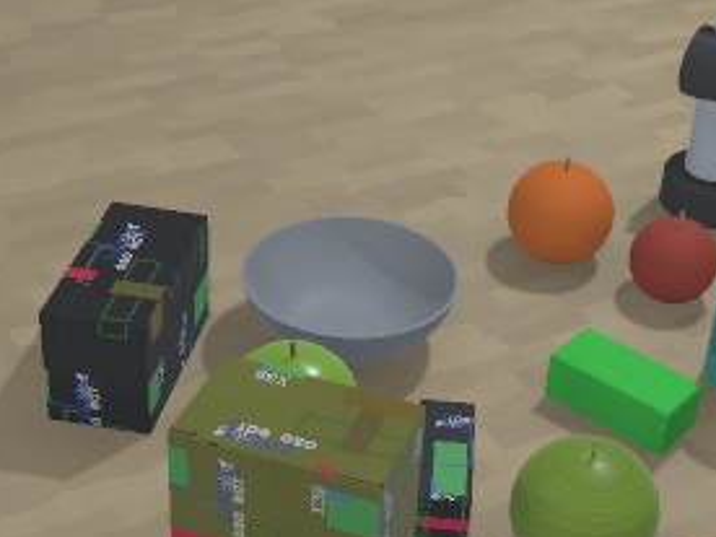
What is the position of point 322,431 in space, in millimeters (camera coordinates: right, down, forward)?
(-15, 72, 653)

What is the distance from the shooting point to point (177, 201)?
1.10 m

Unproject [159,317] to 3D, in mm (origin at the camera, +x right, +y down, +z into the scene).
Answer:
(-113, 28, 862)

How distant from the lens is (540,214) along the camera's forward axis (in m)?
1.01

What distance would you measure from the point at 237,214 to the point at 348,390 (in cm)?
43.1

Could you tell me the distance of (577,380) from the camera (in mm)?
902

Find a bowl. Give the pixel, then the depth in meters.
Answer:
[351, 286], 1.003 meters

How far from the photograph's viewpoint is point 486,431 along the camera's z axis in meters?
0.90

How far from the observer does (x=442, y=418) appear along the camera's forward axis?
791 millimetres

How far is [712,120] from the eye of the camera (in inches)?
42.08

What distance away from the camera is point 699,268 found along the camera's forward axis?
3.229ft

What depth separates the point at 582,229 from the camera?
1.01 meters
